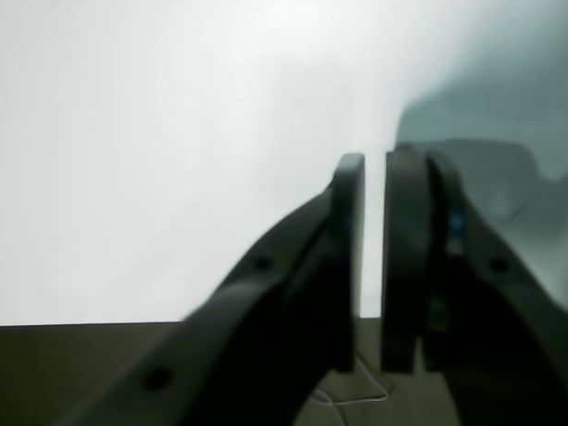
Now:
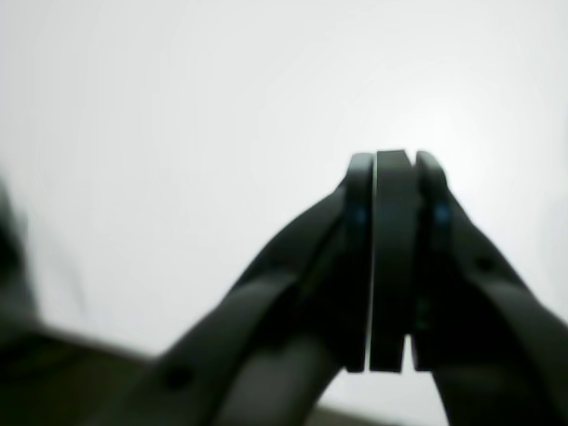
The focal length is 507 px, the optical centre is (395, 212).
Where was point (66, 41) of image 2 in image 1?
out of view
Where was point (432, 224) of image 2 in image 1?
on the gripper
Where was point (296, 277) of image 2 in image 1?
on the gripper
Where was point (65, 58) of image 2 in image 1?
out of view
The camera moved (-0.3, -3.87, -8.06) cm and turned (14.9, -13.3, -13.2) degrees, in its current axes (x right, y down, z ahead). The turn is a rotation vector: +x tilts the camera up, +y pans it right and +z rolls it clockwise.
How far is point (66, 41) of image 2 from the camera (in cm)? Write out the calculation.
In image 1: out of view, so can't triangulate
Estimated depth ≈ 30.9 cm
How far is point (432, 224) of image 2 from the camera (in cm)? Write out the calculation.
In image 1: it moves with the camera, so can't triangulate
Estimated depth ≈ 9.8 cm
